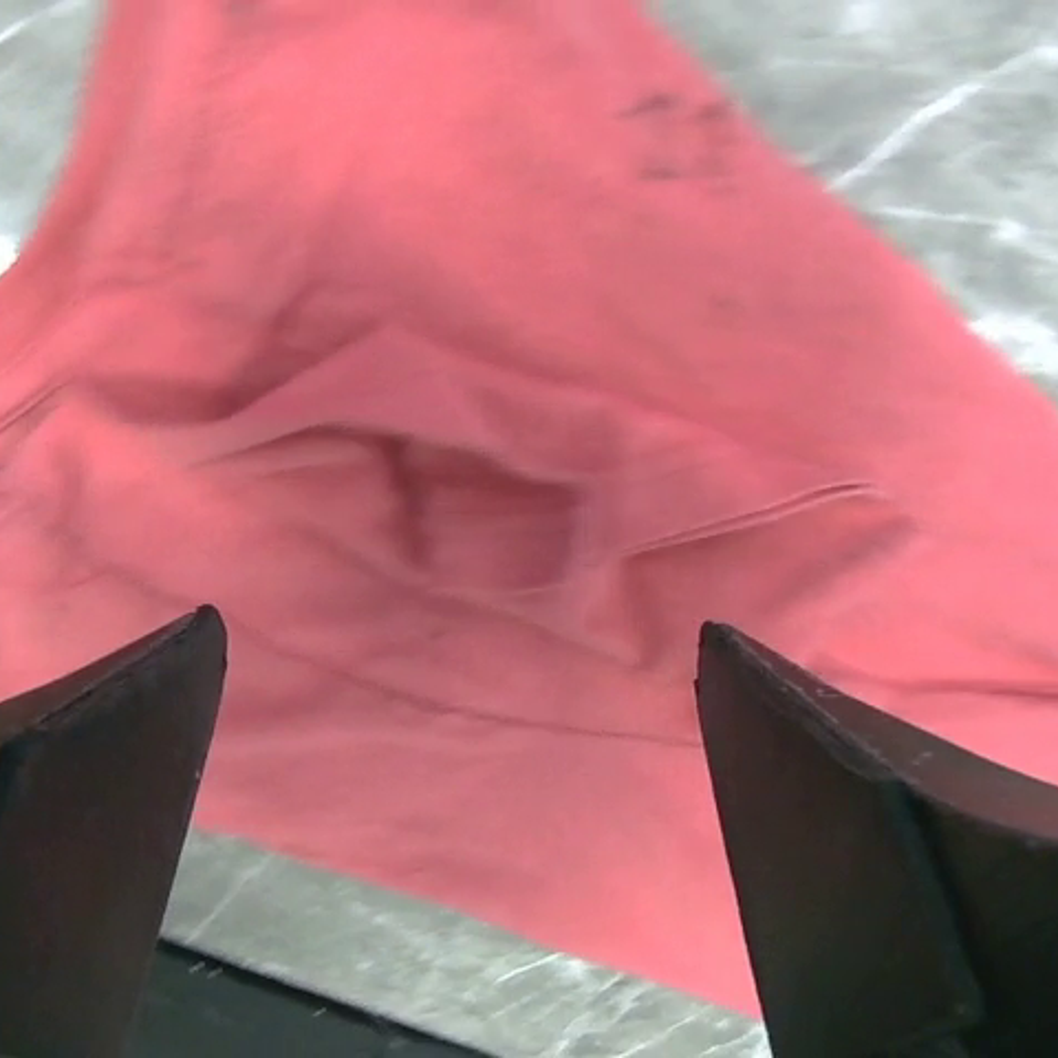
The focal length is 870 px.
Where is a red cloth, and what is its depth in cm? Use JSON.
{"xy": [419, 336], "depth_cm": 21.7}
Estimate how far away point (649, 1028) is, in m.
0.336
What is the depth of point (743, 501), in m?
0.255
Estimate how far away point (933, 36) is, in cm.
21.5
